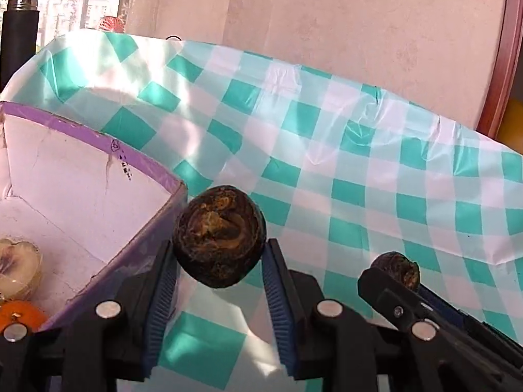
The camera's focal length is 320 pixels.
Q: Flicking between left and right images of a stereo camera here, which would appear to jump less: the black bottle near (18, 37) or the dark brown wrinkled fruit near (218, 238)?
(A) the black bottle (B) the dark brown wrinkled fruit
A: (A) the black bottle
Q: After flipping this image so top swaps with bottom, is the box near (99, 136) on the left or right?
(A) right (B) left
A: (B) left
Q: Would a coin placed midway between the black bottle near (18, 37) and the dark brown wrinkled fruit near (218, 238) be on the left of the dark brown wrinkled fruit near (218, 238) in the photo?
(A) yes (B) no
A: (A) yes
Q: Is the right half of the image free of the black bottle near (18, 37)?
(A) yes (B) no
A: (A) yes
